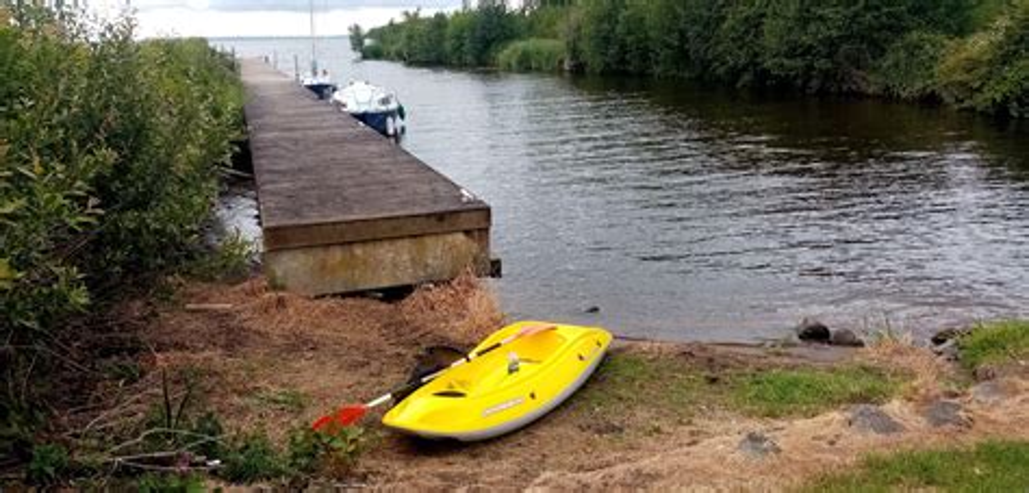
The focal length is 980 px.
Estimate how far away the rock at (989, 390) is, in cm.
837.5
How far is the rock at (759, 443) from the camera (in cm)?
700.8
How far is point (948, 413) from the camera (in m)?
7.66
